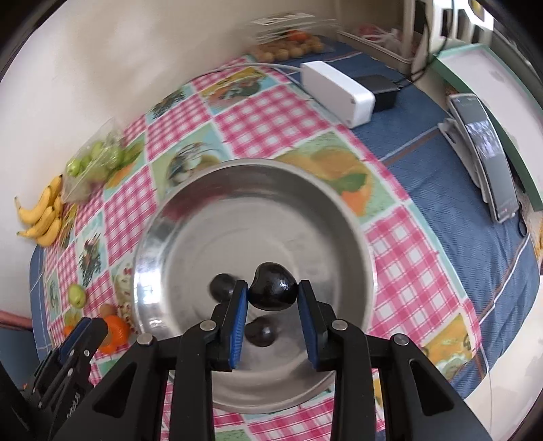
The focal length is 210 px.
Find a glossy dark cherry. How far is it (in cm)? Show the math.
Pixel: (274, 288)
Opposite edges: (266, 310), (283, 266)
Size in the image = sqrt((283 - 266)^2 + (310 - 266)^2) = 47 px
Actual size: about 2.7 cm
Depth = focal length * actual size / size in the image = 210 * 2.7 / 47 = 12.1 cm
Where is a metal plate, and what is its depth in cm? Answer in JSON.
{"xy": [244, 213], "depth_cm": 21.1}
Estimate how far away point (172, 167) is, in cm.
26.1
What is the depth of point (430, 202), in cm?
17.0
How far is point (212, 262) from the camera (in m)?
0.21
